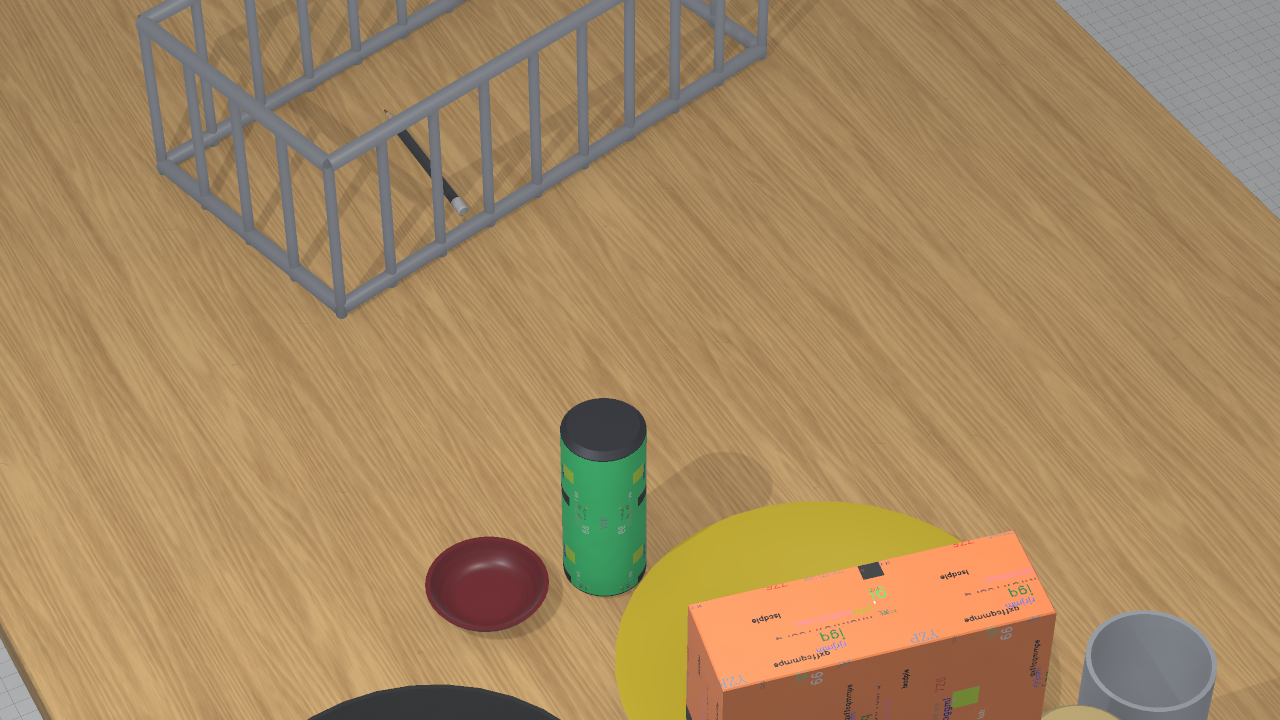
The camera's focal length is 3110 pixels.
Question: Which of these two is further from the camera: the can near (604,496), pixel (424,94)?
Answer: pixel (424,94)

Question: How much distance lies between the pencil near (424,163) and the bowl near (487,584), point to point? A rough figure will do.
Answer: 40 cm

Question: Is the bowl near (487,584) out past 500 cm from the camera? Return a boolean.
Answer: false

